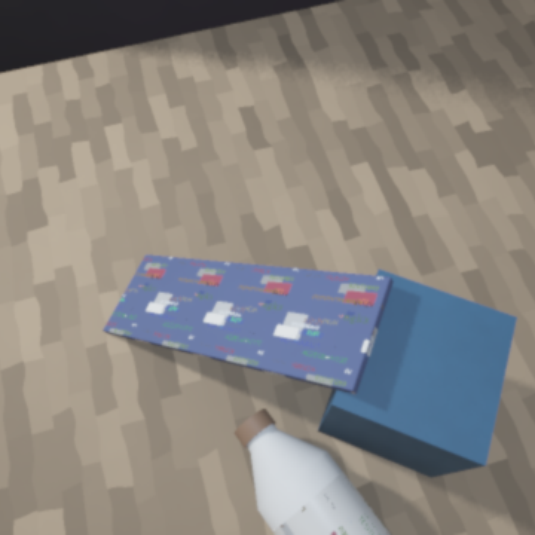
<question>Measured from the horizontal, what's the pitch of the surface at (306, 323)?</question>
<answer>About 30°</answer>
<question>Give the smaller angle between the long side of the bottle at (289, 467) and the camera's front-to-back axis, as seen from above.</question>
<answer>About 36°</answer>
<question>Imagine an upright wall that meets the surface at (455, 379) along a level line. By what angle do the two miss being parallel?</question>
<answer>About 90°</answer>
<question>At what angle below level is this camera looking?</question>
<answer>About 65°</answer>
